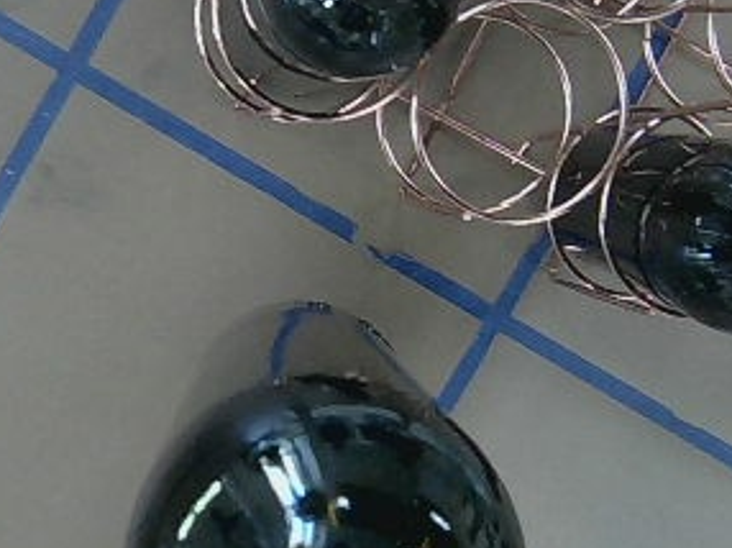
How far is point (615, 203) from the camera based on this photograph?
47.7 cm

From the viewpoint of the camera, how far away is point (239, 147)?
55.1cm

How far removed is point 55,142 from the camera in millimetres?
533

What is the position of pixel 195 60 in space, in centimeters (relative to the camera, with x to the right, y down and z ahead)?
(-7.8, -9.8, 54.3)

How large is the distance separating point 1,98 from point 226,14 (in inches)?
4.29

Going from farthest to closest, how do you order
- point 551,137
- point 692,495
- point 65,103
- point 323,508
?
point 692,495 → point 551,137 → point 65,103 → point 323,508

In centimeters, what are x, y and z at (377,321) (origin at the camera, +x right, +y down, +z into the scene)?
(0.5, 2.3, 57.6)

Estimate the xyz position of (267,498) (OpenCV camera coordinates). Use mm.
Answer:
(-16, 36, 187)

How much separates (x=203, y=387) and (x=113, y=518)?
0.275 m

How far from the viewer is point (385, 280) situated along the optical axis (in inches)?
22.60

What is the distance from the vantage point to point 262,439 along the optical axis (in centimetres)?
19.6

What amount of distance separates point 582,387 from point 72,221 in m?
0.264

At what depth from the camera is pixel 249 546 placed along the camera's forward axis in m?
0.183

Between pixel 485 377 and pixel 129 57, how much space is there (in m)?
0.231

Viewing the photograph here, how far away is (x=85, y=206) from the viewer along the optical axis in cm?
54.0

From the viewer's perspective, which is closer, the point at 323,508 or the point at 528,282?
the point at 323,508

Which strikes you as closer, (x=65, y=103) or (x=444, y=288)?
(x=65, y=103)

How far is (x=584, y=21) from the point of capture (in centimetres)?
57.3

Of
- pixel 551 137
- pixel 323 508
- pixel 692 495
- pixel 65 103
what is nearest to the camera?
pixel 323 508

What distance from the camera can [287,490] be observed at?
187 millimetres

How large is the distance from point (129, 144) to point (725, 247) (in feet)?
0.873

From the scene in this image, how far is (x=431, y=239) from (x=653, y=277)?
146 mm
